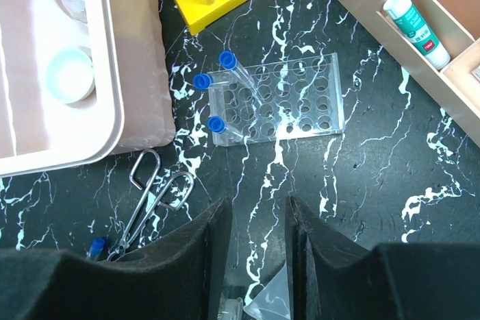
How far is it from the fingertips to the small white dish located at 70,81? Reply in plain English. Distance from the claw tips to the small white dish is estimated at 32.7 centimetres.
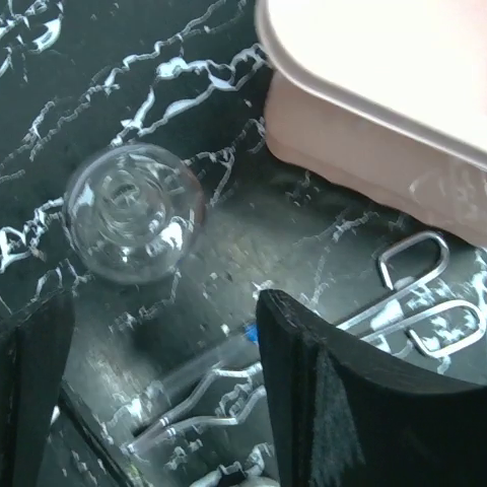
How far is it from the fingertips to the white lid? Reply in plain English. Distance from the claw tips to the white lid is estimated at 27.3 centimetres.
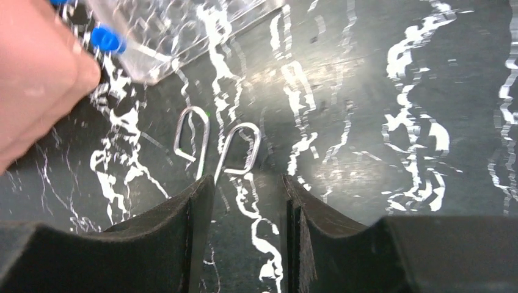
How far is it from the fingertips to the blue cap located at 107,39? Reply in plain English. Distance from the claw tips to the blue cap located at 107,39 is estimated at 11.3 centimetres.
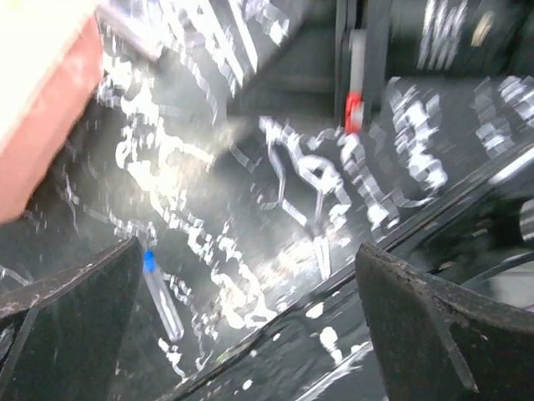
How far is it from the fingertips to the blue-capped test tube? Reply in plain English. Distance from the claw tips to the blue-capped test tube is estimated at 20.7 centimetres.
